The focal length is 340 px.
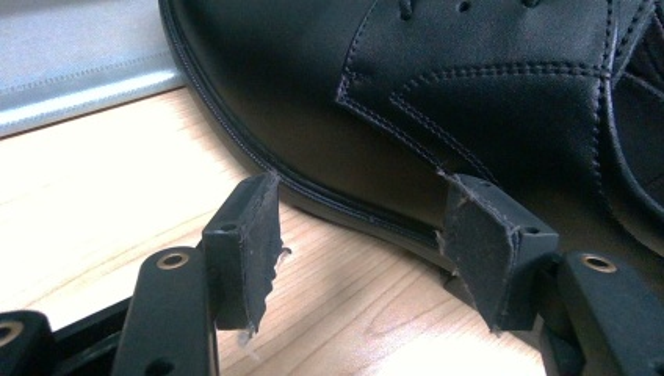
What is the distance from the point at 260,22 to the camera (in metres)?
0.13

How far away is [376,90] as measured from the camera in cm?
10.9

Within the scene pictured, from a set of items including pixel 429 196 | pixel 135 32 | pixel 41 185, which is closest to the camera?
pixel 429 196

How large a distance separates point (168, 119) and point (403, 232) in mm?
130

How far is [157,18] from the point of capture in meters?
0.21

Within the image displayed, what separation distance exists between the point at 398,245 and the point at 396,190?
4.4 cm

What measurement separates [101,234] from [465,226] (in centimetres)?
13.9

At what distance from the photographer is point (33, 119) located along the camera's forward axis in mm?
154

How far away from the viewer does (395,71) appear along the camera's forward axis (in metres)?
0.10

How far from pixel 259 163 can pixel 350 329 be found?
0.08m

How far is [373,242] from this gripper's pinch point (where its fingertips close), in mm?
47

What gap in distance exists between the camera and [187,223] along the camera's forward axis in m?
0.15

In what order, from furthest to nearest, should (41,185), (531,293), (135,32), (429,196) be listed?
(135,32)
(41,185)
(429,196)
(531,293)

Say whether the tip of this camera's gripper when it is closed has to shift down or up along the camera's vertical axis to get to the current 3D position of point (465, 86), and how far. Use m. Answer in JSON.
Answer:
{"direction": "up", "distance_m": 0.036}

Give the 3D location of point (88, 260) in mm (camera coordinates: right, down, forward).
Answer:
(-95, 28, 132)

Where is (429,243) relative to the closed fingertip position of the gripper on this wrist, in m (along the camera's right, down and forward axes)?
(0.024, 0.011, 0.002)

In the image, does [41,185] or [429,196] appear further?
[41,185]

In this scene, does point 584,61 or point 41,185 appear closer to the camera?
point 584,61

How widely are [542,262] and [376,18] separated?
8.3 cm

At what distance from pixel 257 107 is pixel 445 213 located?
87 millimetres

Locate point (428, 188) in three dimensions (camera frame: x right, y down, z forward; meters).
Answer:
(0.028, 0.000, 0.099)

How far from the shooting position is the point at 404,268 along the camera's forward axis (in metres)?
0.15

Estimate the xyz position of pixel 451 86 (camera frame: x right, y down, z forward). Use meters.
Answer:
(0.034, -0.029, 0.096)

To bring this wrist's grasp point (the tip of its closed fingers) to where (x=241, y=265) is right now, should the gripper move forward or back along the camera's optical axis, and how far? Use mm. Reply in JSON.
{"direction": "back", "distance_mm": 41}

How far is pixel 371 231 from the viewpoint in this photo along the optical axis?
142mm

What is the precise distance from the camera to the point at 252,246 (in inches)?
3.03
